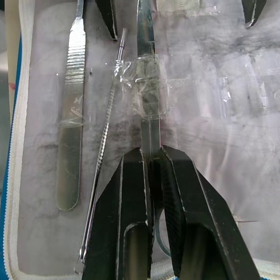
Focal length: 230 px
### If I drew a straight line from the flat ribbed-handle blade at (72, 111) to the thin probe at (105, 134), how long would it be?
2.3 centimetres.

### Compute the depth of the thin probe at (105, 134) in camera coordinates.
12.0 centimetres.

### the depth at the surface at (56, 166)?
12.0 centimetres.

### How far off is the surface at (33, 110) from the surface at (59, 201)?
5.2 centimetres.

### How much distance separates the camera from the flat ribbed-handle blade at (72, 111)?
12.3 centimetres.

